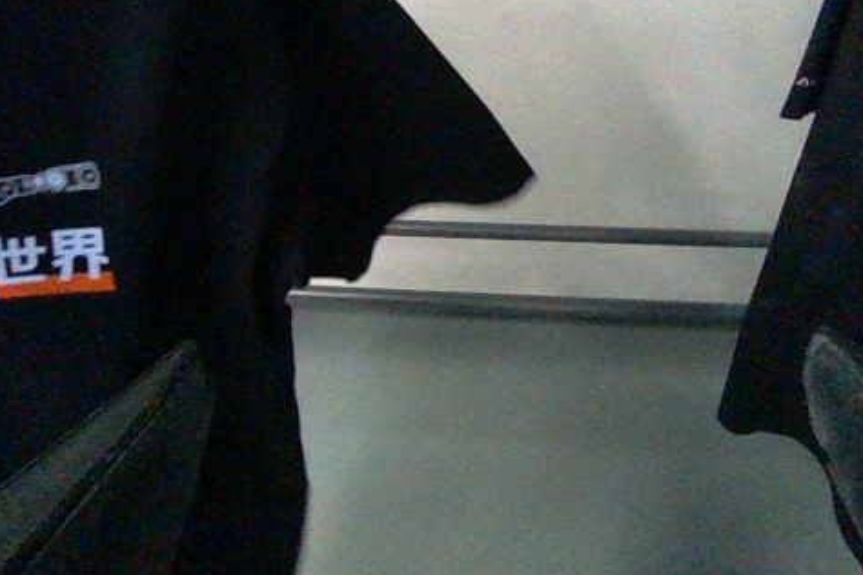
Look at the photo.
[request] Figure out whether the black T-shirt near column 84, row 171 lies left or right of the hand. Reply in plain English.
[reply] Relative to my fingers, the black T-shirt near column 84, row 171 is on my left.
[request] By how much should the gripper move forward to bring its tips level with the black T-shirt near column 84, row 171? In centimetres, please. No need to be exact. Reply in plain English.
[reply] Along where the gripper points, the separation between its tips and the black T-shirt near column 84, row 171 is 26 cm.
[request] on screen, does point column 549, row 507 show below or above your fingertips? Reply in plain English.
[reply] In the picture, point column 549, row 507 is below the fingertips.
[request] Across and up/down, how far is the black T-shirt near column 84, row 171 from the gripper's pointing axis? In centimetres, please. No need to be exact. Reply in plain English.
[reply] To center the black T-shirt near column 84, row 171 on the tool axis, the gripper moves 19 cm to the left and 11 cm down.
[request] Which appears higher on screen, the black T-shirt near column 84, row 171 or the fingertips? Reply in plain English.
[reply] In the image, the black T-shirt near column 84, row 171 appears higher than the fingertips.
